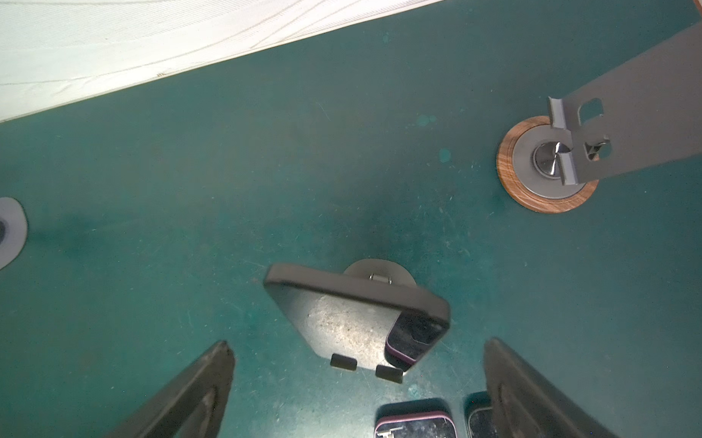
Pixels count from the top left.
**Question:** Camera-to-dark phone near (348, 323) range in centimeters?
**Answer:** The camera is 11.6 cm from the dark phone near (348, 323).

**Question:** Depth of the wood-rimmed stand near (546, 165) from the viewer in centimeters?
**Answer:** The depth is 23.9 cm.

**Question:** Range to the phone stand near (379, 270) in centimeters?
**Answer:** About 26.1 cm.

**Question:** Of the spot at (655, 123) and the spot at (241, 298), which is a longer way from the camera?
**Answer:** The spot at (241, 298).

**Question:** The spot at (155, 75) — depth in centimeters?
**Answer:** Roughly 33.6 cm from the viewpoint.

**Question:** How far apart are the wood-rimmed stand near (546, 165) and the spot at (241, 298) in real space, point to point in centimeters?
**Answer:** Close to 33.1 cm.

